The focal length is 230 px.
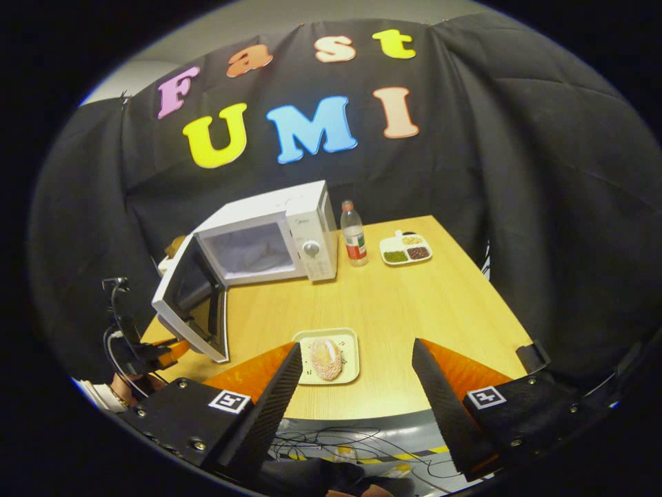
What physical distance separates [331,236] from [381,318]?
321 mm

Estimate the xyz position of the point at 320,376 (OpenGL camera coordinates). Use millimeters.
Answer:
(-27, -269, -346)

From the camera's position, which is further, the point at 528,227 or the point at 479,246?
the point at 479,246

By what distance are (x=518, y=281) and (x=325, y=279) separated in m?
0.73

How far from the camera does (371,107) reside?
2.591 feet

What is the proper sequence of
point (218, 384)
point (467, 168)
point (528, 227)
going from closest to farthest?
point (218, 384), point (528, 227), point (467, 168)

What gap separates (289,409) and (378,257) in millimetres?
541

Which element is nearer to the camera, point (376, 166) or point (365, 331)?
point (365, 331)

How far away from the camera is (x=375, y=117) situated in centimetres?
81.3

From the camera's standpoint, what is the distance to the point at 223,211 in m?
0.74

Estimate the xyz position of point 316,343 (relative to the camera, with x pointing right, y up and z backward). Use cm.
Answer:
(-3.4, -22.6, -42.6)

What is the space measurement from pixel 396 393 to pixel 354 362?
4.27 inches

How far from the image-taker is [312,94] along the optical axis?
751 mm

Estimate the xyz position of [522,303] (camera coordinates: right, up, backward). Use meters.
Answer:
(0.738, -0.242, -0.590)

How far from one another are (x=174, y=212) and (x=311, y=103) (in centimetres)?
91.2

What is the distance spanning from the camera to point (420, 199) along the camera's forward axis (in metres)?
0.94

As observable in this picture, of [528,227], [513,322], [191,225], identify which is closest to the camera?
[513,322]

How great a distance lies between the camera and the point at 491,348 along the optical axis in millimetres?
290

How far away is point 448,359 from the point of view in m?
0.10

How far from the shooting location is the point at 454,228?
0.93m

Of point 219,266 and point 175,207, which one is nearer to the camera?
point 219,266

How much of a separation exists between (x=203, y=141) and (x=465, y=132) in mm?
1207

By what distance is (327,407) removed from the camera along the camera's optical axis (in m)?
0.28
